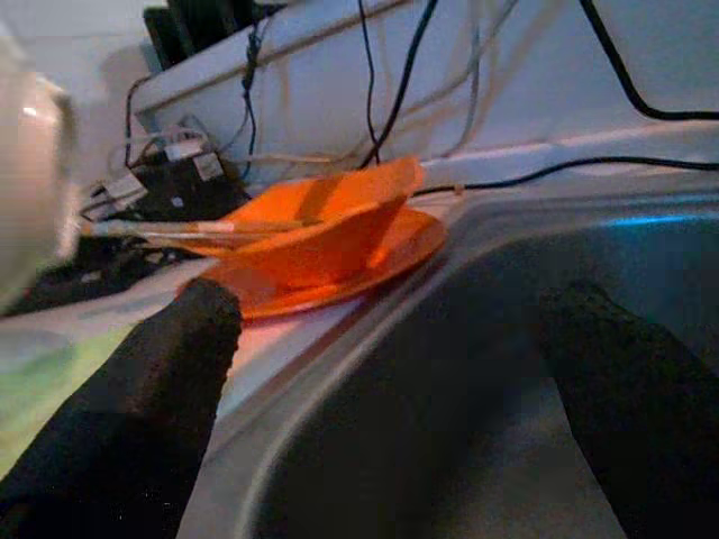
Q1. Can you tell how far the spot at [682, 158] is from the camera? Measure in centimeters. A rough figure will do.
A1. 34 centimeters.

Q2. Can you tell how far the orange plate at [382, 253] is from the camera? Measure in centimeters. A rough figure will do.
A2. 35 centimeters.

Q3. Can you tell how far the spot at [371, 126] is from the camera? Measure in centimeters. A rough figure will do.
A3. 49 centimeters.

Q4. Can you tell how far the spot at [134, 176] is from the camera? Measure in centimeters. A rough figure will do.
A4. 65 centimeters.

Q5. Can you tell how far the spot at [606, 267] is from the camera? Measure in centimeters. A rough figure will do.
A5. 32 centimeters.

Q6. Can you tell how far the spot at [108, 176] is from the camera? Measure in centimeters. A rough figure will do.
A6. 75 centimeters.

